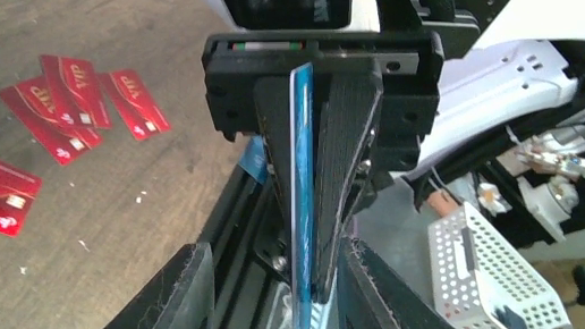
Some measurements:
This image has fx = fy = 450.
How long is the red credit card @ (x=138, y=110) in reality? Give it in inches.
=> around 3.3in
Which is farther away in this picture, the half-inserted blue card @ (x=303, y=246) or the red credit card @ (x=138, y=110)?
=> That would be the red credit card.
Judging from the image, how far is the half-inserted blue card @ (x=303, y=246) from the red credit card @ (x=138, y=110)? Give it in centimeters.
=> 37.7cm
